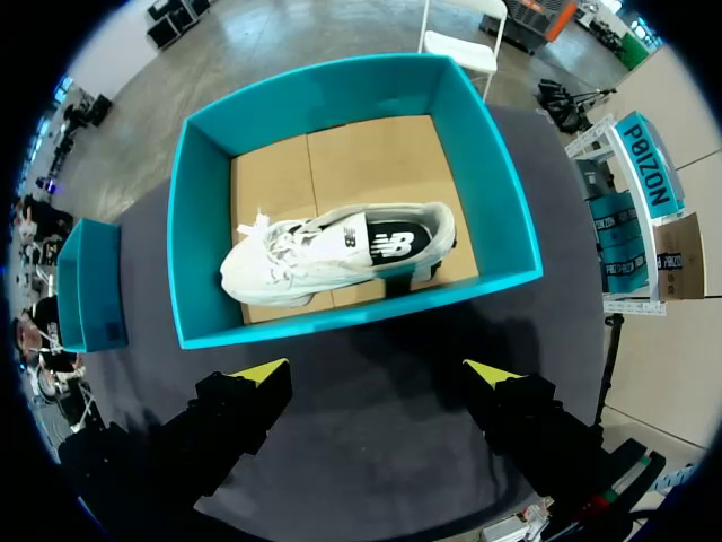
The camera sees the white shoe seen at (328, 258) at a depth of 22.0 cm.
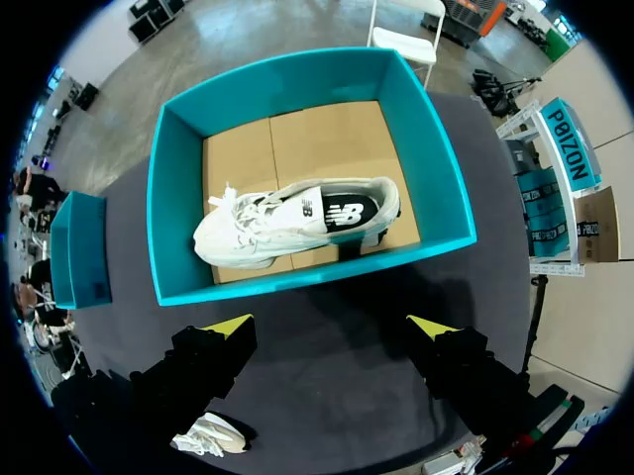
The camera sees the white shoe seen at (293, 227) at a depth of 21.8 cm.
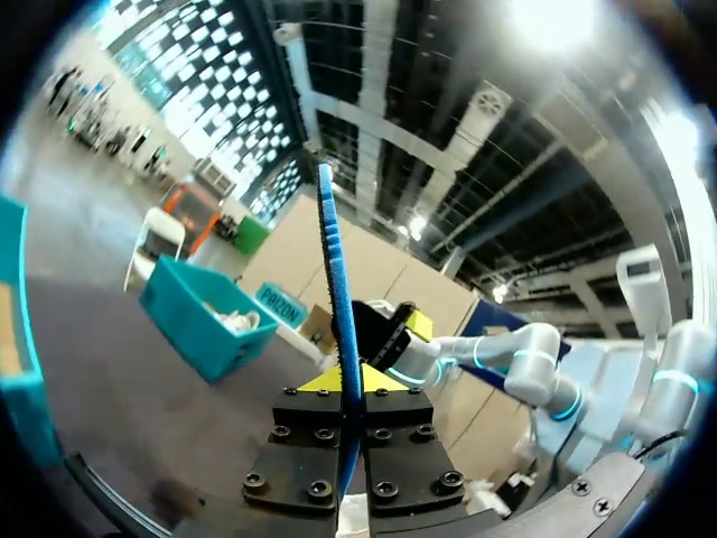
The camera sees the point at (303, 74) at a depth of 456.8 cm.
